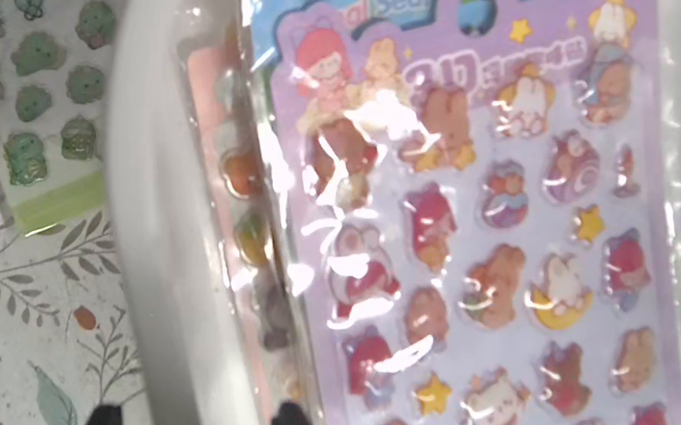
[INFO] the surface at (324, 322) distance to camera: 12.7cm
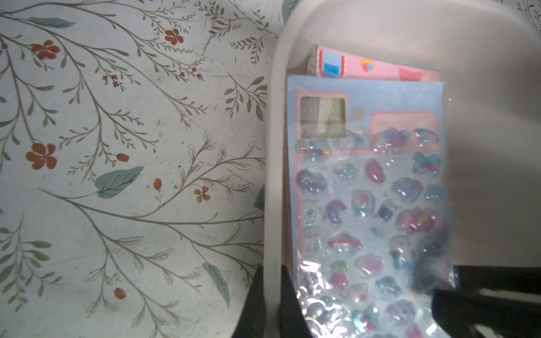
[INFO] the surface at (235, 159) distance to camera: 15.5cm
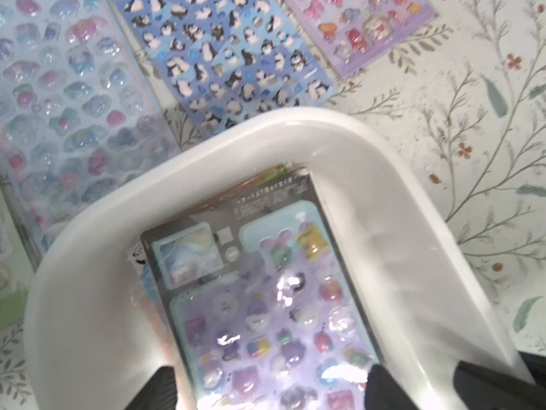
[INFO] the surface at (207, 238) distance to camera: 14.4cm
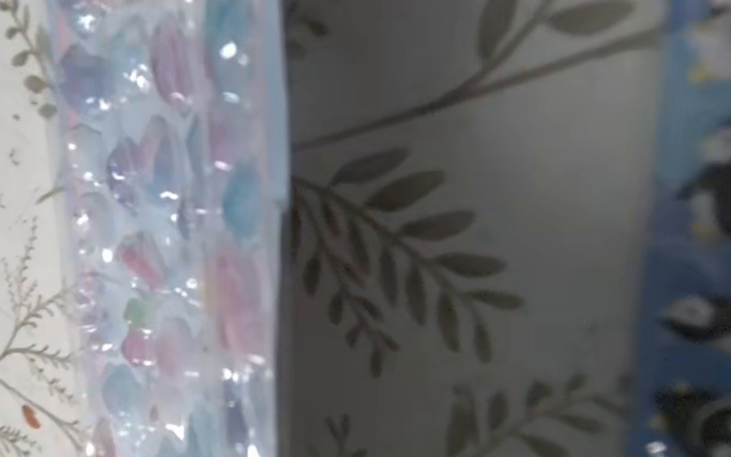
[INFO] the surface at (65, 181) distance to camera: 13.0cm
